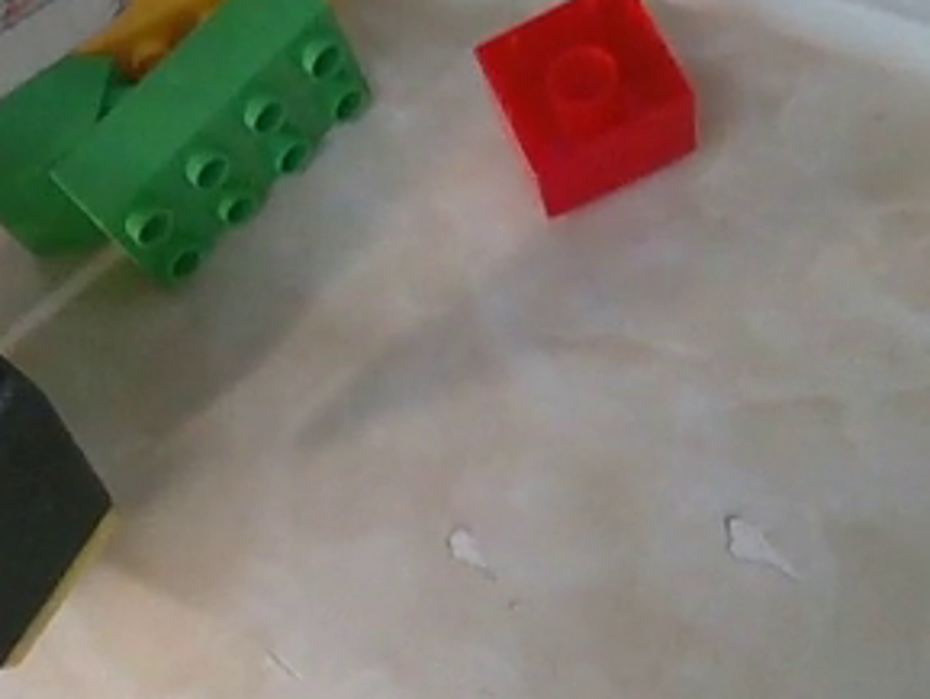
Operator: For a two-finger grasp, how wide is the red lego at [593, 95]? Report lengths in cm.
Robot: Approx. 3.1 centimeters.
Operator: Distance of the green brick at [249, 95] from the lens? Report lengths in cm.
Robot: Approx. 25.2 centimeters.
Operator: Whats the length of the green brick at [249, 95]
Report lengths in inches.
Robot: Approx. 2.4 inches.
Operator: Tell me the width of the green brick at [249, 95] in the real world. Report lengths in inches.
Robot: Approx. 1.3 inches.
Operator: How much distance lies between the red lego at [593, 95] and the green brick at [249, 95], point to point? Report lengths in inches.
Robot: Approx. 2.6 inches.
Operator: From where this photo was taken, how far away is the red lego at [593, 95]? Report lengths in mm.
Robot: Approx. 236 millimeters.
